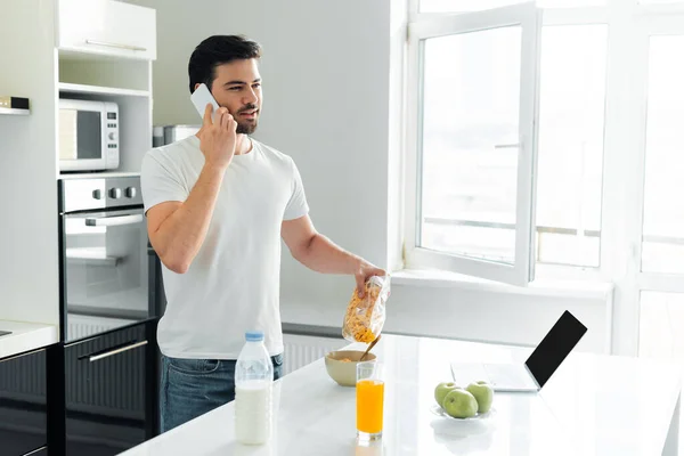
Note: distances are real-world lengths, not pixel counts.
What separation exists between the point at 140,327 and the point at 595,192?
1917 mm

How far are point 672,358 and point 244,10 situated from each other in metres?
2.33

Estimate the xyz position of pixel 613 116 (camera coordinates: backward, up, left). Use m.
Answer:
(-3.48, 0.45, -1.09)

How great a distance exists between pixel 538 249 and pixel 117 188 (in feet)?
5.73

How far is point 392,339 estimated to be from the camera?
259 cm

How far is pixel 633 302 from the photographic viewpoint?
11.4 ft

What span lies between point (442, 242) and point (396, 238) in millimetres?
220

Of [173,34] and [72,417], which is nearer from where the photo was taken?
[72,417]

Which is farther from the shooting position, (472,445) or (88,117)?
(88,117)

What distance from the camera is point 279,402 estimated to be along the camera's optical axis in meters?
1.91

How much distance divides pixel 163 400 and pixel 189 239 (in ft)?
1.64

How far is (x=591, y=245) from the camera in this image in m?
3.59

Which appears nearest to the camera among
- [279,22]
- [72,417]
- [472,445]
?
[472,445]

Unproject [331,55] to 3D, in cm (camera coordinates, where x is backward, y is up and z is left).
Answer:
(-371, 74, 5)

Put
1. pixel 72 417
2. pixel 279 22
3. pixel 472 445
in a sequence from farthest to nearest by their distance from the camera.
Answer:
pixel 279 22 → pixel 72 417 → pixel 472 445

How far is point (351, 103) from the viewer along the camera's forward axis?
3.69 meters

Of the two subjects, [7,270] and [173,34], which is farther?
[173,34]

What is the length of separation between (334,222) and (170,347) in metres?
1.61

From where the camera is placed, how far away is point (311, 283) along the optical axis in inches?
151

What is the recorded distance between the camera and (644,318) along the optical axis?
3.50 metres

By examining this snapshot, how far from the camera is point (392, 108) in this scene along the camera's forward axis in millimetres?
3668

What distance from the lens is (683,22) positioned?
334 centimetres

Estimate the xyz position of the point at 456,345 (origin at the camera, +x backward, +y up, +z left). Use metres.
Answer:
(-2.52, -0.34, -0.33)
